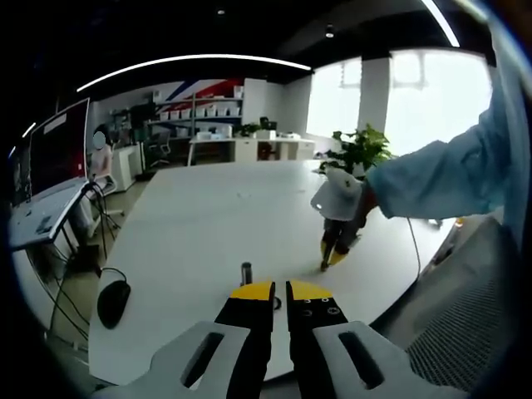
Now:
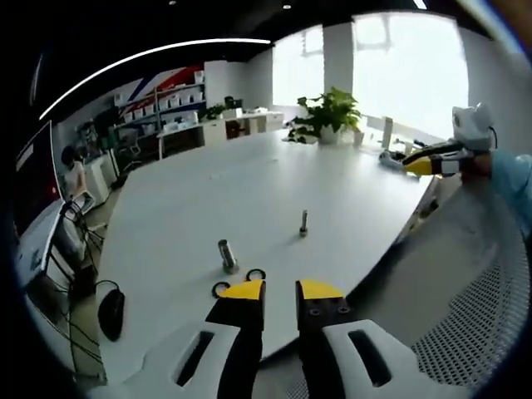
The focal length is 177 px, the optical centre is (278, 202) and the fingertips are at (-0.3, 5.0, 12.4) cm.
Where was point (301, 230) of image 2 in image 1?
[322, 265]
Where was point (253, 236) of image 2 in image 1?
[273, 262]
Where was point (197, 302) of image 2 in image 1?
[205, 311]
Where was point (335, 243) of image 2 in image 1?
[352, 282]
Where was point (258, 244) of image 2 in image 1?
[277, 271]
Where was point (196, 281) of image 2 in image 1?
[208, 293]
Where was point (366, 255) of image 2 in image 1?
[379, 296]
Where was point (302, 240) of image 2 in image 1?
[321, 274]
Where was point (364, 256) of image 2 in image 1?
[377, 297]
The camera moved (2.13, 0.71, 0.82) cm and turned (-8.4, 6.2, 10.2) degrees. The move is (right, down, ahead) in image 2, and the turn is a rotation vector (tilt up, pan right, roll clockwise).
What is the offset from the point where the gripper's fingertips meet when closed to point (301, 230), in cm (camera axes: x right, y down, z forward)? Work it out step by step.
Same point in image 1: (322, 265)
Lens distortion: small
Corrected for the turn = (322, 265) rotated by (8.4, -6.2, -10.2) degrees = (309, 230)
Parallax in x = 309 − 301 = 8 px, too small to triangulate
Depth ≈ 37.2 cm
Right of the camera ≈ 5.0 cm
Down from the camera ≈ 5.9 cm
Offset = (right, down, depth) − fingertips = (5.0, 5.9, 37.2) − (-0.3, 5.0, 12.4) = (5.3, 0.9, 24.8) cm
If I closed now, would that point be between the fingertips? no
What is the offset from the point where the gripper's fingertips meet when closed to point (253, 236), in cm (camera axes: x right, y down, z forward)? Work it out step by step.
Same point in image 1: (273, 262)
Lens distortion: small
Corrected for the turn = (273, 262) rotated by (8.4, -6.2, -10.2) degrees = (262, 236)
Parallax in x = 262 − 253 = 9 px, too small to triangulate
Depth ≈ 37.6 cm
Right of the camera = (x − centre x) × depth ÷ focal length = (253 − 278) × 37.6 ÷ 177 = -5.3 cm
Down from the camera = (y − centre y) × depth ÷ focal length = (236 − 202) × 37.6 ÷ 177 = 7.2 cm
Offset = (right, down, depth) − fingertips = (-5.3, 7.2, 37.6) − (-0.3, 5.0, 12.4) = (-5.0, 2.2, 25.2) cm
If I closed now, would that point be between the fingertips? no
